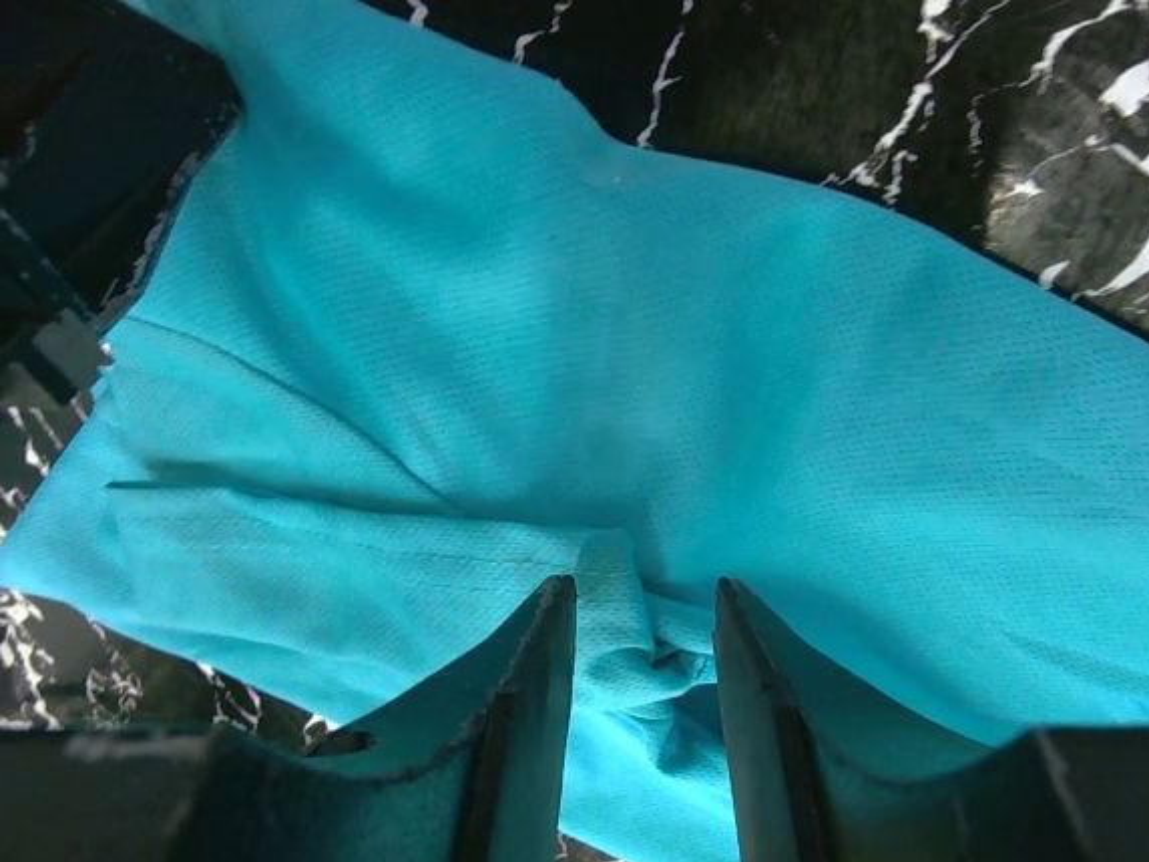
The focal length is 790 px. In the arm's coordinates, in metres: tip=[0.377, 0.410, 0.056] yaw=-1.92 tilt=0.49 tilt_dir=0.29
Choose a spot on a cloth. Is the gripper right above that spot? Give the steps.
Cloth: at (647, 674)
Spot straight below the gripper: (678, 526)
Gap right in the picture ≈ -0.001 m
Gap up in the picture ≈ -0.026 m
Picture right, in the arm's axes = (cos(yaw), sin(yaw)) = (cos(-1.92), sin(-1.92)) = (-0.342, -0.940)
Picture up, in the arm's axes = (-sin(yaw), cos(yaw)) = (0.940, -0.342)
Move = gap right * picture right + gap up * picture up = -0.001 * (-0.342, -0.940) + (-0.026) * (0.940, -0.342) = (-0.024, 0.010) m
Target = tip + move = (0.377, 0.410) + (-0.024, 0.010) = (0.353, 0.420) m
Distance to move = sqrt((-0.024)^2 + 0.010^2) = 0.026 m
Lined up (within 0.02 m)? 0.026 >= 0.02, so no
